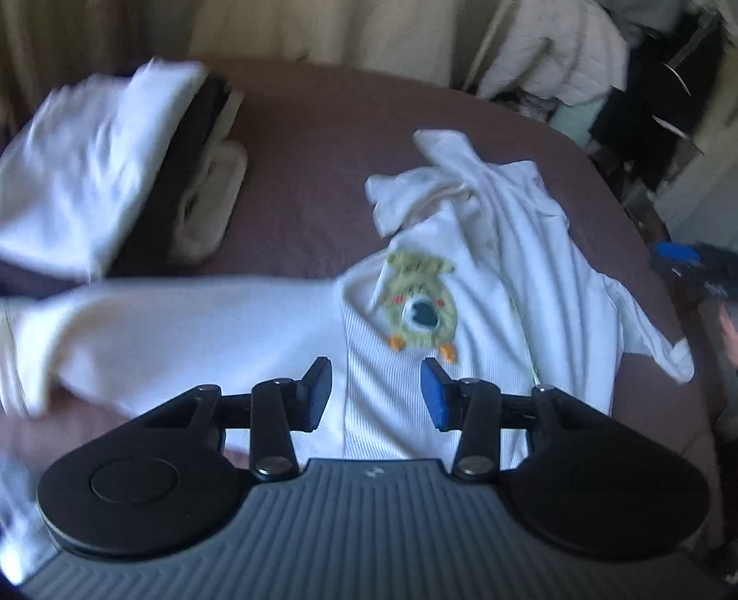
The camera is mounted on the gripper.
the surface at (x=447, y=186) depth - 48.6 cm
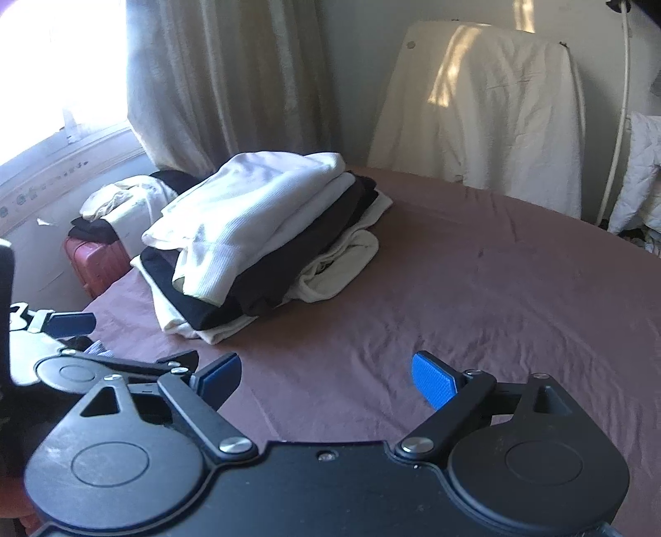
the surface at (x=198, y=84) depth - 76.5 cm
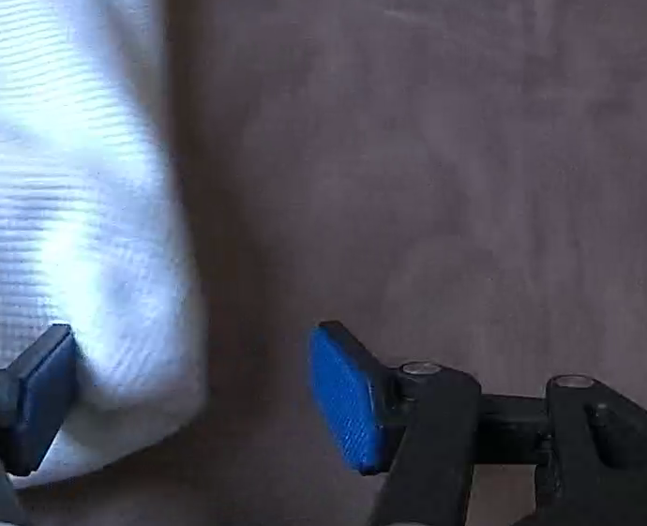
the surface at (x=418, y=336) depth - 19.7 cm
